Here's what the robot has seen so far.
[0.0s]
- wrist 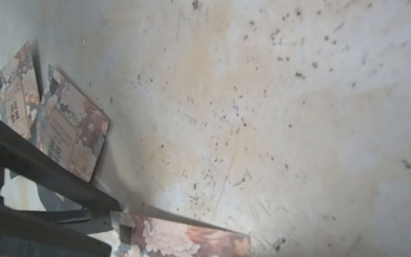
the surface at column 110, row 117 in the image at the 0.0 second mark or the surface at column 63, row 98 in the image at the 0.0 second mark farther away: The surface at column 63, row 98 in the image at the 0.0 second mark.
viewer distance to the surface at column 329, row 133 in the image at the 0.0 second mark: 7.2 cm.
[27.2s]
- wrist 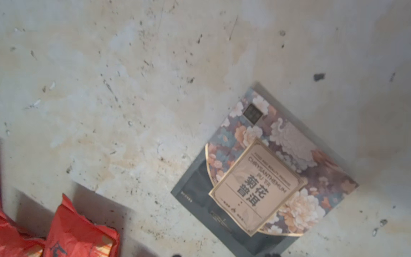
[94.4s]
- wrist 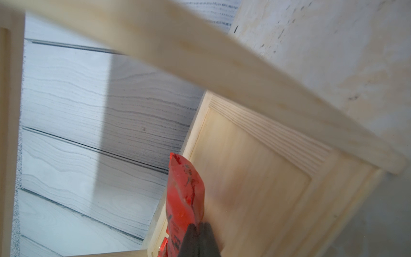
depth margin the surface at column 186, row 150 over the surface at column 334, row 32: 11.3 cm.
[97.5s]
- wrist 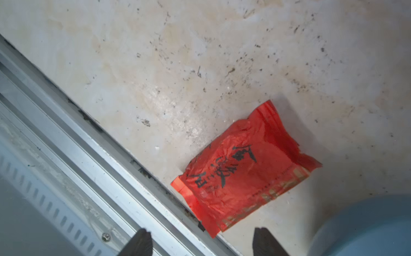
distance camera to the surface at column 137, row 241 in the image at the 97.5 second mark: 7.8 cm.
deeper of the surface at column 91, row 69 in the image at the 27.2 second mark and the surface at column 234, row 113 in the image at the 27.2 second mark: The surface at column 91, row 69 in the image at the 27.2 second mark.
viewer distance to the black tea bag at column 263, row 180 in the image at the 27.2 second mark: 14.7 cm.
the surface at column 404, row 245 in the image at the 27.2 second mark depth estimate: 12.5 cm.
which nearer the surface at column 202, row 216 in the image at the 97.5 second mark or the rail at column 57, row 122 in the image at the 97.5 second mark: The surface at column 202, row 216 in the image at the 97.5 second mark.
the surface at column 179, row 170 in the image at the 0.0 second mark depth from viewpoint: 11.1 cm.
